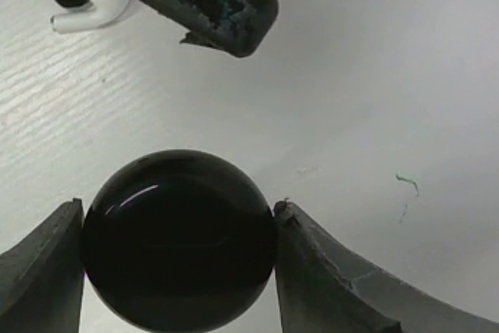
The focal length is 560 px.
relative to the camera, is the white earbud farther or closer than the black disc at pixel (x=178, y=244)? Farther
Down or up in the picture: which way must the black disc go to end up at the white earbud? Up
With the gripper camera view in mind, would the black disc be narrower than 7.9 centimetres? Yes or no? Yes
